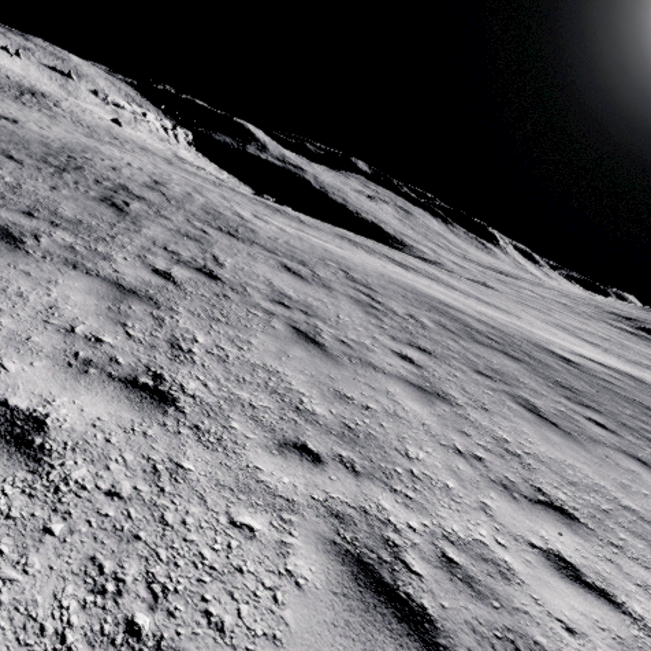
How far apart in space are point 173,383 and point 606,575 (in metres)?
3.98

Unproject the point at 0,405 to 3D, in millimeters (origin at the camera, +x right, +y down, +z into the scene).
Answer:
(-2022, 500, 2651)

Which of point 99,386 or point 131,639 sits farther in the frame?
point 99,386

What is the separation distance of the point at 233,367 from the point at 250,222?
444 inches

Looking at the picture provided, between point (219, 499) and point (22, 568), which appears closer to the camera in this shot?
point (22, 568)

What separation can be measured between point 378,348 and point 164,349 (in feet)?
12.9

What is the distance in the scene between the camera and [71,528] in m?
2.07

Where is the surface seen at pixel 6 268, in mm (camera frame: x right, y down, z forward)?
(-3351, -592, 4459)

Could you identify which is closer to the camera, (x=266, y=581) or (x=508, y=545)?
(x=266, y=581)

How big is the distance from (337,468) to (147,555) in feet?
5.83

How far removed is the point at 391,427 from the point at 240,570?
9.03ft

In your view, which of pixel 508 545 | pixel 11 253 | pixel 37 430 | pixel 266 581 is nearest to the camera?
pixel 266 581

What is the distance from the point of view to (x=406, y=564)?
9.34 feet

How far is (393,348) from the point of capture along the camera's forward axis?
7.70 m

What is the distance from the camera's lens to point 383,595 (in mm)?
2512

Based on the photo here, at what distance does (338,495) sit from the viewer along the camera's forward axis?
3.25 m

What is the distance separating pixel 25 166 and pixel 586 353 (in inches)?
797

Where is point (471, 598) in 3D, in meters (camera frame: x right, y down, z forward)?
(0.91, 1.71, 2.80)

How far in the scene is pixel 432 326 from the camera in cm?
1078

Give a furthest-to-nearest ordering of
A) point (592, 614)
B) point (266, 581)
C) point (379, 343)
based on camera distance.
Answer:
point (379, 343)
point (592, 614)
point (266, 581)

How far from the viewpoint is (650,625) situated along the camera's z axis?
331cm

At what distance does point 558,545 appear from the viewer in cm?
390

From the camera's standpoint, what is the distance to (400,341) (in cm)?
830
